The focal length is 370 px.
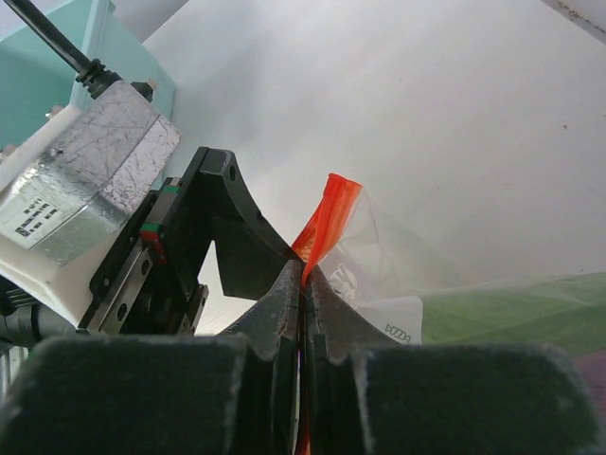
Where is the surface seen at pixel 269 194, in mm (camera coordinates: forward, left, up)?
(405, 40, 35)

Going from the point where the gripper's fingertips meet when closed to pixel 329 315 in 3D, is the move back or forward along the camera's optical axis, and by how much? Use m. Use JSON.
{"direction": "back", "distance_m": 0.059}

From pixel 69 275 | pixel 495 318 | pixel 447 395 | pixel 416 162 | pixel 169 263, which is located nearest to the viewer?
pixel 447 395

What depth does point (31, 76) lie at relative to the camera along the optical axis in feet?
1.660

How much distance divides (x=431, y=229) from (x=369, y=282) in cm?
7.2

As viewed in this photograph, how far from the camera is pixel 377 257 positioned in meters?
0.334

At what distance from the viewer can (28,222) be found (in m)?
0.102

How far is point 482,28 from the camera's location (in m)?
0.358

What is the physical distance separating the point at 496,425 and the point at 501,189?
0.320 metres

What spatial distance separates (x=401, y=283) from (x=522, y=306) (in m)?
0.093

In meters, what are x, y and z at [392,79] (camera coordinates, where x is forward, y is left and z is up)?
(0.383, -0.090, 0.154)

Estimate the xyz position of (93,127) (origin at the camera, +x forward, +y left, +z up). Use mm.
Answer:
(93, 54, 25)

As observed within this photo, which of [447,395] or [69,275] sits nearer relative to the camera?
[447,395]

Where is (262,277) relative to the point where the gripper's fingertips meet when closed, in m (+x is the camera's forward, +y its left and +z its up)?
(0.062, 0.023, -0.012)

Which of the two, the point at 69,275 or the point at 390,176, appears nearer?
the point at 69,275

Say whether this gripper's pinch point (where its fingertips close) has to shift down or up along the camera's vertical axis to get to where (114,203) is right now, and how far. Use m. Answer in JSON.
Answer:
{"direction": "up", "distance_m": 0.023}

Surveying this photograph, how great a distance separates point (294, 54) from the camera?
0.450 m

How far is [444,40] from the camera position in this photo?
37.1 cm

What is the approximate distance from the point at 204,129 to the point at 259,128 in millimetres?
85

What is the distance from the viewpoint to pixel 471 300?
296 millimetres

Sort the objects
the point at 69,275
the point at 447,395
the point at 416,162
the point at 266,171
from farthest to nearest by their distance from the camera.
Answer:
the point at 266,171 → the point at 416,162 → the point at 69,275 → the point at 447,395

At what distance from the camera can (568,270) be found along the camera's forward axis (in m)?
0.273

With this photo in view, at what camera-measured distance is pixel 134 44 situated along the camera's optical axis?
0.446 meters

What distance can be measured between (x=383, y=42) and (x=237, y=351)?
1.426ft

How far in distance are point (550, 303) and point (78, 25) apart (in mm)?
570

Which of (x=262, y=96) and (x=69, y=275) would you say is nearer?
(x=69, y=275)

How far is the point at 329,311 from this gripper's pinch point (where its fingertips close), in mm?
57
